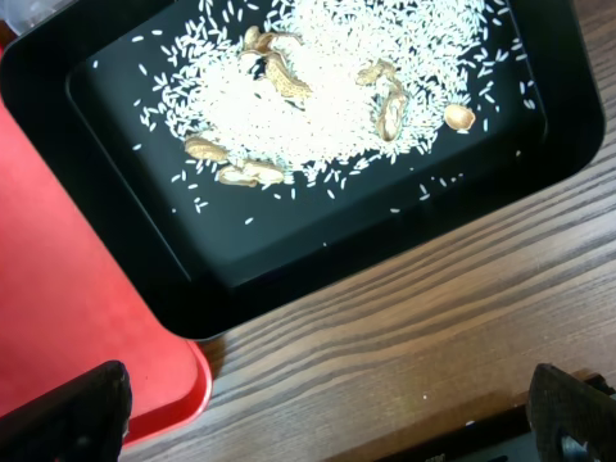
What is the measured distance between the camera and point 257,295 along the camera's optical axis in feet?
0.898

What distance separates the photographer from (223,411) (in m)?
0.326

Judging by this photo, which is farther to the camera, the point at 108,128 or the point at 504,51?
the point at 108,128

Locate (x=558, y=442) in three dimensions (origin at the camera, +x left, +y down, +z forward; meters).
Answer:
(-0.050, 0.042, 0.080)

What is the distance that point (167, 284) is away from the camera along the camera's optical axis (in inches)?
10.69

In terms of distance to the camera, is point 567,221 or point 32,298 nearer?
point 567,221

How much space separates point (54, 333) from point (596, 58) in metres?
0.397

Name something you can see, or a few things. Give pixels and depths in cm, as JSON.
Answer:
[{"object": "black tray", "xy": [461, 193], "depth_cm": 24.9}]

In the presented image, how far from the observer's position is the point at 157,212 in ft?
0.896

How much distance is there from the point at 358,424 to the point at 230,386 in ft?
0.338

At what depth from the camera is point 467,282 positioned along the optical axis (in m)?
0.275

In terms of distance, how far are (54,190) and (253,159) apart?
0.437ft

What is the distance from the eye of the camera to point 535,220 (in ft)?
0.845

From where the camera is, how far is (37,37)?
21.1 cm

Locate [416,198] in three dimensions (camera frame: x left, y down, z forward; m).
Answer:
(-0.068, -0.020, 0.256)

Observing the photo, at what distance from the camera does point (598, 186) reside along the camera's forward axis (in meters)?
0.247

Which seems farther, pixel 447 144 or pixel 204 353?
pixel 204 353

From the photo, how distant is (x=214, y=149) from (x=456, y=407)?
254 mm
